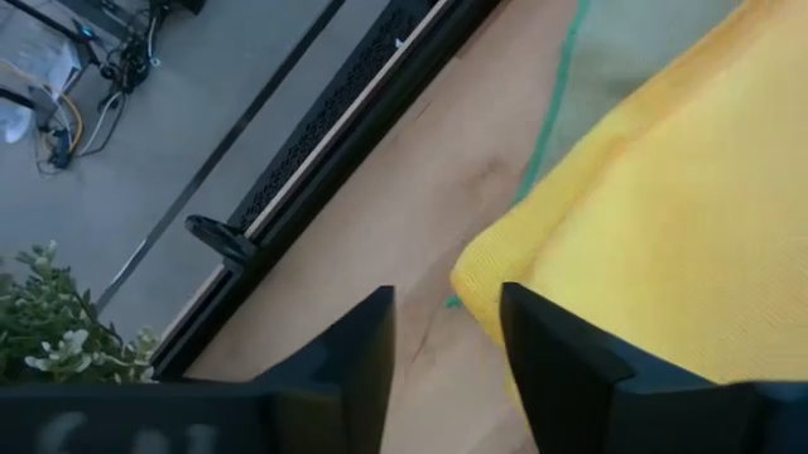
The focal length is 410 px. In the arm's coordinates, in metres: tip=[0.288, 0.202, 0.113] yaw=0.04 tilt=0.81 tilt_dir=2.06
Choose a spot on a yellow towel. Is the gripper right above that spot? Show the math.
Yellow towel: pixel (654, 235)
Spot straight below the gripper: (526, 342)
Offset right in the image: about 0.066 m
Offset up in the image: about 0.043 m
Image right, in the arm's axes = (cos(yaw), sin(yaw)) = (cos(0.04), sin(0.04)) = (0.999, 0.040)
Image up, in the arm's axes = (-sin(yaw), cos(yaw)) = (-0.040, 0.999)
Move = offset right * image right + offset up * image up = 0.066 * (0.999, 0.040) + 0.043 * (-0.040, 0.999) = (0.064, 0.046) m
Goal = tip + move = (0.288, 0.202) + (0.064, 0.046) = (0.352, 0.248) m
Length of the move = sqrt(0.064^2 + 0.046^2) = 0.079 m
Lined up (within 0.02 m)? 0.079 >= 0.02, so no
